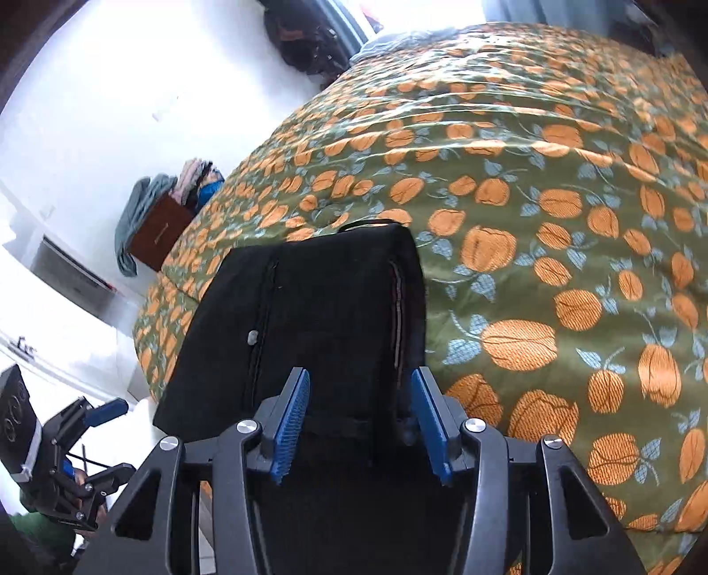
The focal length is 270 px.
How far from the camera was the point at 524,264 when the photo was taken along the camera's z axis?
0.623 ft

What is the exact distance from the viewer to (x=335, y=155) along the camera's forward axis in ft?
1.266

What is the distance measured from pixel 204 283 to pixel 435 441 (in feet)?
1.414

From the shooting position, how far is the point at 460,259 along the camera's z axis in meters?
0.220

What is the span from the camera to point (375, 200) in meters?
0.304

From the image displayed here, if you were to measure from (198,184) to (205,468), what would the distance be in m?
1.830

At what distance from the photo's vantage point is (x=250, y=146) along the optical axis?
1.807 meters

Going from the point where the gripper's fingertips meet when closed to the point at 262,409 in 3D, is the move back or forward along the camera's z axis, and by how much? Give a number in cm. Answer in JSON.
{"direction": "back", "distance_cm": 4.2}

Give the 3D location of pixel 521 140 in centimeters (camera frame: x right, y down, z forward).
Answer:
(18.8, -18.7, 22.9)

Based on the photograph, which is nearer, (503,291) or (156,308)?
(503,291)

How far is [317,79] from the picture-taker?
197.9 centimetres

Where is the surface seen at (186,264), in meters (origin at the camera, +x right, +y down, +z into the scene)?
(-0.375, -0.086, 0.506)

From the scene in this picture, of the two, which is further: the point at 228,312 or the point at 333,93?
the point at 333,93

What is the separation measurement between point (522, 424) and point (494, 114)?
0.373 m

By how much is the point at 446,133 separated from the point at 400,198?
0.123 meters

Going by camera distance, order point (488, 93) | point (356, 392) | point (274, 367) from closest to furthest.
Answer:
point (356, 392), point (274, 367), point (488, 93)

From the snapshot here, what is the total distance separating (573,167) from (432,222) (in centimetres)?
17.3

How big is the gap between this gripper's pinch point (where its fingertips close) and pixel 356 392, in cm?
1.7

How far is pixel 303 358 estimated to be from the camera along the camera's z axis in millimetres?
166

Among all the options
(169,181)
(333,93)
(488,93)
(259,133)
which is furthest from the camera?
(259,133)

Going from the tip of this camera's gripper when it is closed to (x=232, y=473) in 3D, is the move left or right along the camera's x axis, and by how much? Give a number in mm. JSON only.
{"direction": "left", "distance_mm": 33}

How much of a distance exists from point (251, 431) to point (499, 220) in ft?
0.811

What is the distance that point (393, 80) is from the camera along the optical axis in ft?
1.684

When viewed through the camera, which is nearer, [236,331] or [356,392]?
[356,392]

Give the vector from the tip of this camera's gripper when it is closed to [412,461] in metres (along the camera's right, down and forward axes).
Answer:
(0.031, 0.056, 0.010)

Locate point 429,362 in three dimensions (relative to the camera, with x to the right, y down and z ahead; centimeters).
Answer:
(4.9, 4.0, 17.9)

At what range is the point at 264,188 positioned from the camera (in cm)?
49.1
